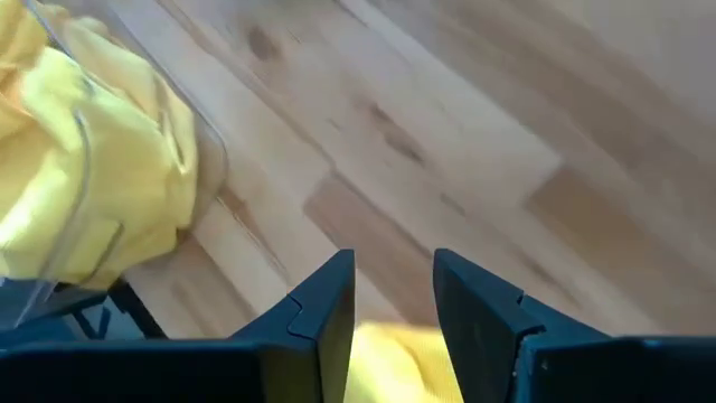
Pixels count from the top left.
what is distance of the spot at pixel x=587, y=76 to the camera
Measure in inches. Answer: 7.3 in
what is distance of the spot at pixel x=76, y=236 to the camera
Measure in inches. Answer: 8.3 in
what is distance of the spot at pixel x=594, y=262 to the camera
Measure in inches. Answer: 7.5 in
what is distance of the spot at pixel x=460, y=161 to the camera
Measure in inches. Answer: 8.4 in
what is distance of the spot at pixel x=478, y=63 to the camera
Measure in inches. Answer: 8.1 in
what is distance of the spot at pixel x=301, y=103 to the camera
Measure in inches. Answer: 9.9 in
